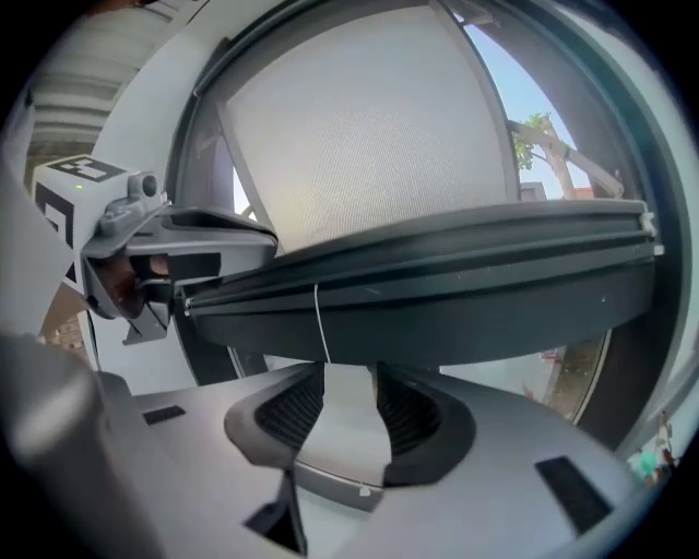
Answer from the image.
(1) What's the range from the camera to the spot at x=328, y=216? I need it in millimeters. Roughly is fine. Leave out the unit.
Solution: 486
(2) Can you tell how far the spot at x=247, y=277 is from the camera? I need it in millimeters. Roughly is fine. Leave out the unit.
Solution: 181
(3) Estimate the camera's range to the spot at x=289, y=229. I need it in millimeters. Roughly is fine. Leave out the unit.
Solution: 545
